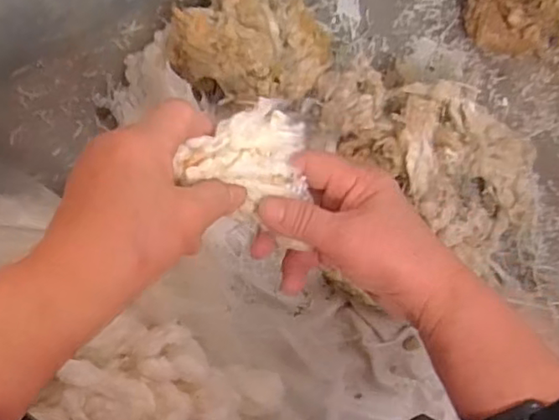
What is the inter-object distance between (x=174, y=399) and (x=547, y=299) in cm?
36.1

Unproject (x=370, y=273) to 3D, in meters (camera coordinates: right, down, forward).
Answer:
(0.048, 0.035, 0.315)

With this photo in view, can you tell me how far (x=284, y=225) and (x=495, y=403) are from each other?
0.477 feet

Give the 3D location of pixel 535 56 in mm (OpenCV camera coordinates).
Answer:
(259, -149, 638)

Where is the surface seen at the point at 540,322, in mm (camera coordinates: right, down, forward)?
(236, 104, 532)

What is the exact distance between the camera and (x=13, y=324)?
0.748 feet

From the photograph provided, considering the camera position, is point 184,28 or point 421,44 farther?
point 421,44

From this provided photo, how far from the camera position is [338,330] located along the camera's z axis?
0.561 m

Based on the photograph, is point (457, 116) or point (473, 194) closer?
point (457, 116)

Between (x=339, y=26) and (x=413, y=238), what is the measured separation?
0.358m

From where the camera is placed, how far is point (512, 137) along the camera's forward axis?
569mm

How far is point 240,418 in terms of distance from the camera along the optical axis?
40.7 cm

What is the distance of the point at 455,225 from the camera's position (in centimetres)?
53.9

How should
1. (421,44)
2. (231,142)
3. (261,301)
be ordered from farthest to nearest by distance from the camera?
1. (421,44)
2. (261,301)
3. (231,142)

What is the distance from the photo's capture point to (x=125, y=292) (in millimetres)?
259

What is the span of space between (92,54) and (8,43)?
8.6 cm

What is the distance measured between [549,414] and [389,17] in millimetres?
448

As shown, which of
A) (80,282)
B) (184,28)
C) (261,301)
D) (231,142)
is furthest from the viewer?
(261,301)

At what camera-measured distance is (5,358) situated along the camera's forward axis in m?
0.225

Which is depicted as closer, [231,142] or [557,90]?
[231,142]

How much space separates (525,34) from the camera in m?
0.592

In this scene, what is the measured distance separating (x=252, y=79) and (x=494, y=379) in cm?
32.3

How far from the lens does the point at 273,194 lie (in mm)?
332
